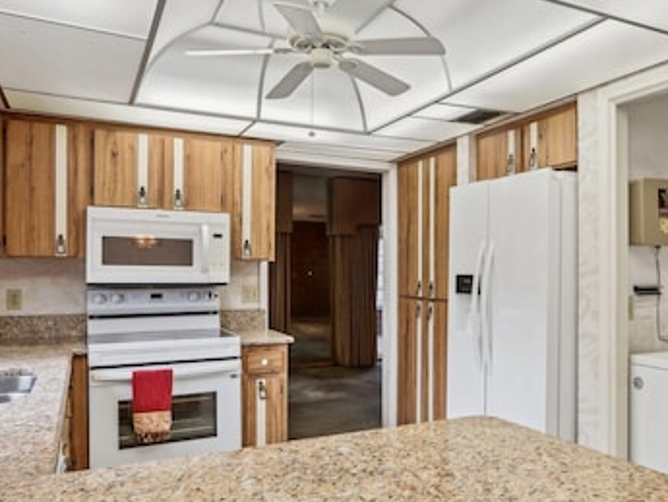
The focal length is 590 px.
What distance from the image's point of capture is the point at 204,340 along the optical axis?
138 inches

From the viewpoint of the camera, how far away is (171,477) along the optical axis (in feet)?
3.49

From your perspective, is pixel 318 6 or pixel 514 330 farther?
pixel 514 330

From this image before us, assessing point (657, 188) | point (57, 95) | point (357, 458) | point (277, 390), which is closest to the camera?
point (357, 458)

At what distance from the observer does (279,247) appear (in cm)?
867

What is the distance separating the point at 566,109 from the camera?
9.59ft

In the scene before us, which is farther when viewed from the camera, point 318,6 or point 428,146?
point 428,146

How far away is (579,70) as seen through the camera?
2485 millimetres

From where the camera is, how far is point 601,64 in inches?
94.6

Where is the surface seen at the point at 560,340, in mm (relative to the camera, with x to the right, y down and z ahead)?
(1096, 430, 2712)

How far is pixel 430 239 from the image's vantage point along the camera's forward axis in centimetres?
415

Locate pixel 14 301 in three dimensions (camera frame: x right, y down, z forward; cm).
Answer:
(-186, 30, 385)

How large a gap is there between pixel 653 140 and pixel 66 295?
354 cm

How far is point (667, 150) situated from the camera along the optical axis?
9.30ft

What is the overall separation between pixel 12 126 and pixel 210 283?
1360mm

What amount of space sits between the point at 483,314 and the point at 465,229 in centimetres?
53

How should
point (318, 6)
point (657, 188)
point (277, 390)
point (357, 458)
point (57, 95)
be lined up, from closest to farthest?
point (357, 458) → point (318, 6) → point (657, 188) → point (57, 95) → point (277, 390)

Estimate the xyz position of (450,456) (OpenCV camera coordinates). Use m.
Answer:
(0.23, 0.40, 1.11)

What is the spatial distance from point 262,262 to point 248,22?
2.07m

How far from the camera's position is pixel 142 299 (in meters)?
3.78

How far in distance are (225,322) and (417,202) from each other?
1615 millimetres

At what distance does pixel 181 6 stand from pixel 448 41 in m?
1.06

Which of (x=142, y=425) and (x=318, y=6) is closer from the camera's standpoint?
(x=318, y=6)
